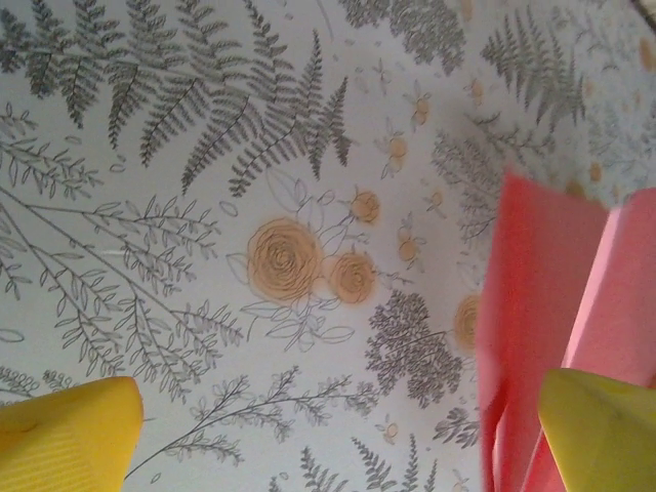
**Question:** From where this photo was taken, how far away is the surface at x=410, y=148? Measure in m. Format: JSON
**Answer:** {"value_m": 0.243}

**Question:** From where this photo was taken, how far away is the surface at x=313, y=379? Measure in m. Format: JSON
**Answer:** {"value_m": 0.198}

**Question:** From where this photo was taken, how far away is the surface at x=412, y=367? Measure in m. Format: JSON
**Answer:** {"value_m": 0.235}

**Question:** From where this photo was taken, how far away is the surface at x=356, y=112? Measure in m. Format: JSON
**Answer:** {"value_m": 0.220}

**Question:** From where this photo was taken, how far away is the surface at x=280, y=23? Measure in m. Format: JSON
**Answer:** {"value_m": 0.197}

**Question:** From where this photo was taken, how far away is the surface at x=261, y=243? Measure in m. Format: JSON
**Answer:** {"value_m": 0.186}

